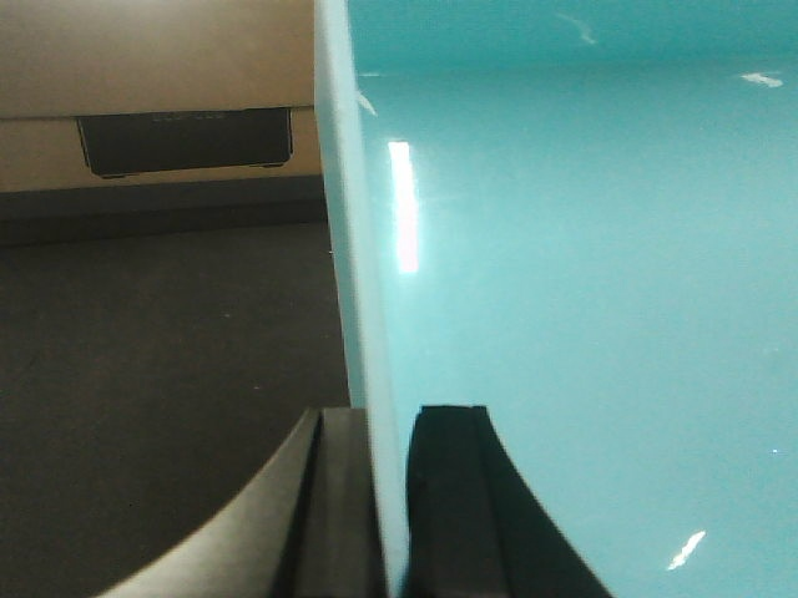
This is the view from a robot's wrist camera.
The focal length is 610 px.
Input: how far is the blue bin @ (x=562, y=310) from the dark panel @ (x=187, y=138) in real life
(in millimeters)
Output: About 648 millimeters
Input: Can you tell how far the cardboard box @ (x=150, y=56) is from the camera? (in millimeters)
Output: About 695 millimeters
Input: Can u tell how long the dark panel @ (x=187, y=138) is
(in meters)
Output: About 0.243 meters
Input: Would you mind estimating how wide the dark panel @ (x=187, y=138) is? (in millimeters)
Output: About 69 millimeters
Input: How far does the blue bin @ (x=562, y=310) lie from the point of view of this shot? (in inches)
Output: About 8.1 inches
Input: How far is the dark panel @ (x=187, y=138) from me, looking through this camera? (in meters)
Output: About 0.753 meters
